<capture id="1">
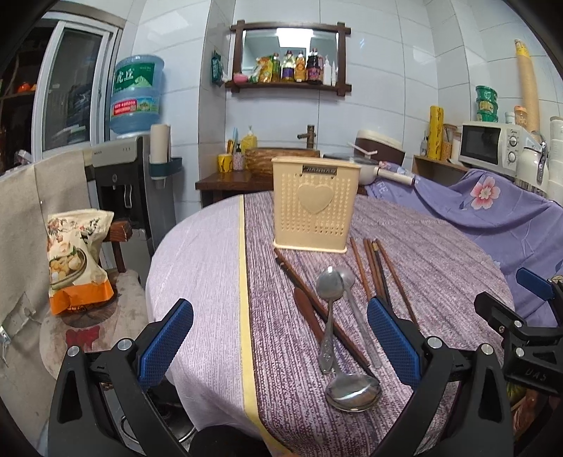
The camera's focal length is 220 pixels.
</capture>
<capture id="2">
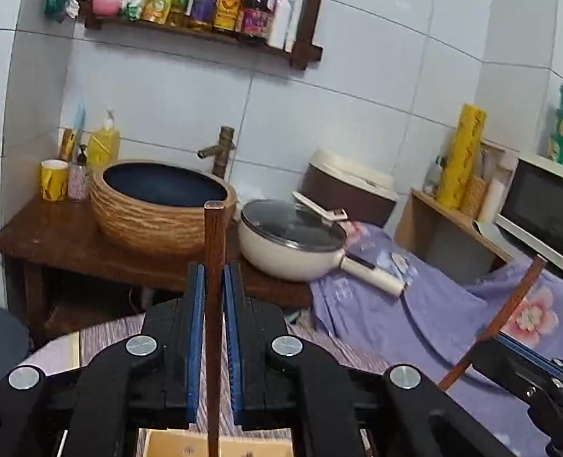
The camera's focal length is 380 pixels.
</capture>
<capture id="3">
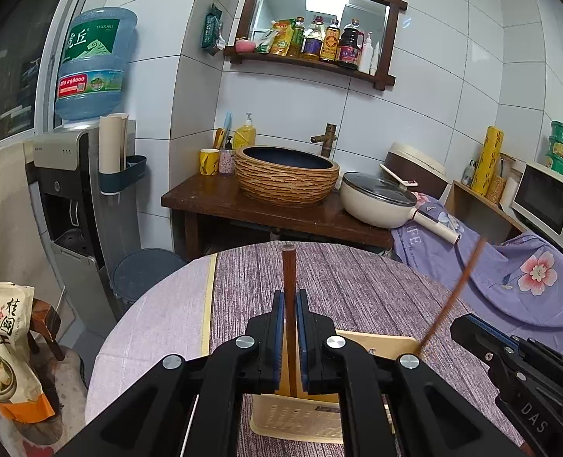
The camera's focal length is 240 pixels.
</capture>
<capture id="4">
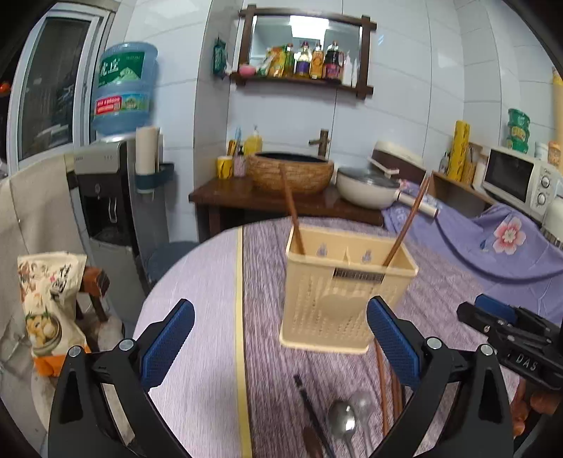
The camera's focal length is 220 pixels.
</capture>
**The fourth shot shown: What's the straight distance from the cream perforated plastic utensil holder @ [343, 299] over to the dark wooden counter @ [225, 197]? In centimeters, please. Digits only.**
69.5

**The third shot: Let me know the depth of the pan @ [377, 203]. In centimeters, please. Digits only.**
68.8

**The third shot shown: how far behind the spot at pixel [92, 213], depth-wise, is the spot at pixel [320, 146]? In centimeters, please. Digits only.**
48.4

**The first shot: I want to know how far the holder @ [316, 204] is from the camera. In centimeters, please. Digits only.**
34.1

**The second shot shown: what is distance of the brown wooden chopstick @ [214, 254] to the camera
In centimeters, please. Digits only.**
11.8

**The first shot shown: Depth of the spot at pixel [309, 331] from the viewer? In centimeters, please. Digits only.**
21.6

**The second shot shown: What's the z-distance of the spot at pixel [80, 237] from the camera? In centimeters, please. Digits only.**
85.0

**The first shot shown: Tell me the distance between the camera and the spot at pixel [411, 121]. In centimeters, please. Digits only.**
112.0

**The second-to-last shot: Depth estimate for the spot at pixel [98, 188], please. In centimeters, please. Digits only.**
56.7

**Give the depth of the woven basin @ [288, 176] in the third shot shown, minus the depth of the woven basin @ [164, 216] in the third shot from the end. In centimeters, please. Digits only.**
-10.9

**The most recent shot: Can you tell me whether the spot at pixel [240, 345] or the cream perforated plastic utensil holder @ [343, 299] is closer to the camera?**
cream perforated plastic utensil holder @ [343, 299]

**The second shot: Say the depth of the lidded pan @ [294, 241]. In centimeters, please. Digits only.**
89.3

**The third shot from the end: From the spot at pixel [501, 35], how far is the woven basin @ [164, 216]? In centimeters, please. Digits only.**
136.6

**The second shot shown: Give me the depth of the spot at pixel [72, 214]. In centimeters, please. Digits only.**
94.4

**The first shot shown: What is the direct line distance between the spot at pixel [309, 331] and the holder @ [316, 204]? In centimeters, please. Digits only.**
20.0

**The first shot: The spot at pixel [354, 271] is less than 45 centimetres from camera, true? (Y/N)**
Y

